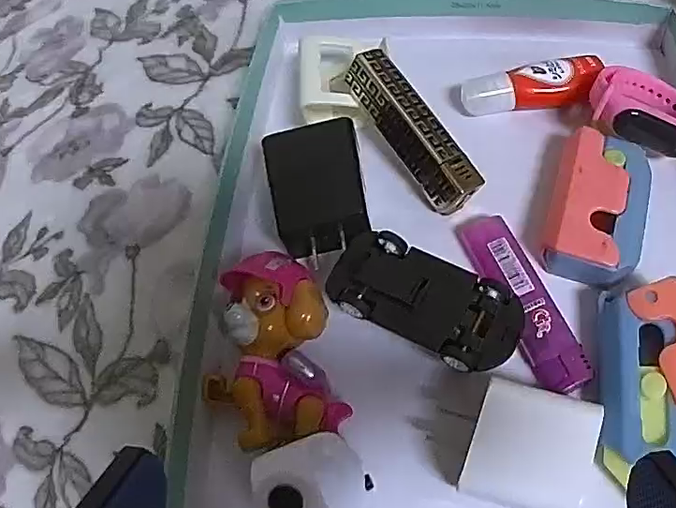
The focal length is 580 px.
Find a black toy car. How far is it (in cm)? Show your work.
Position in the image: (435, 304)
Edge pixels: (339, 258), (515, 346)
Size in the image = √((515 - 339)² + (346 - 258)²) = 197 px
Physical size ≈ 7.4 cm
Distance from the camera = focal length × physical size / size in the image = 580 × 7.4 / 197 = 21.8 cm
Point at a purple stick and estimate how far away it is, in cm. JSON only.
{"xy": [550, 346], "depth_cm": 21.1}
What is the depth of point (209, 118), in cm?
29.8
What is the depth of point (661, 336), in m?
0.20
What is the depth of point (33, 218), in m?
0.28
